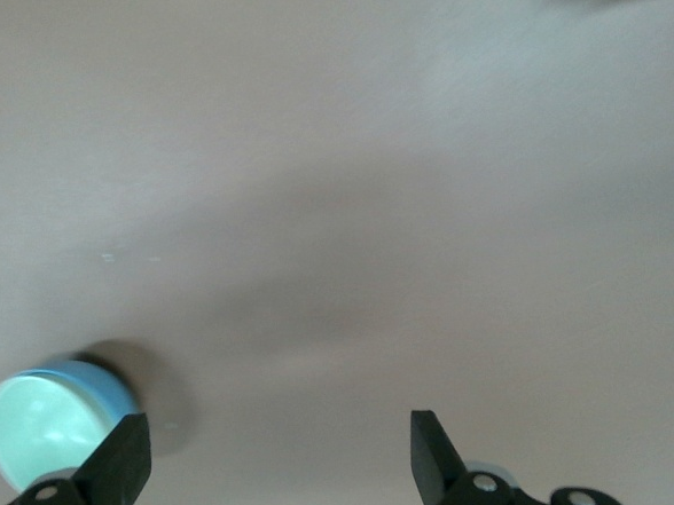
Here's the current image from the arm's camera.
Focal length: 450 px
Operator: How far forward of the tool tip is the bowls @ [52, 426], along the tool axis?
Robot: Around 24.4 cm to go.
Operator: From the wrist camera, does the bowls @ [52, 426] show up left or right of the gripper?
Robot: That's left.
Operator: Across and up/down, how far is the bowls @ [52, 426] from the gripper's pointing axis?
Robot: Go 23.3 cm to the left and 13.0 cm down.
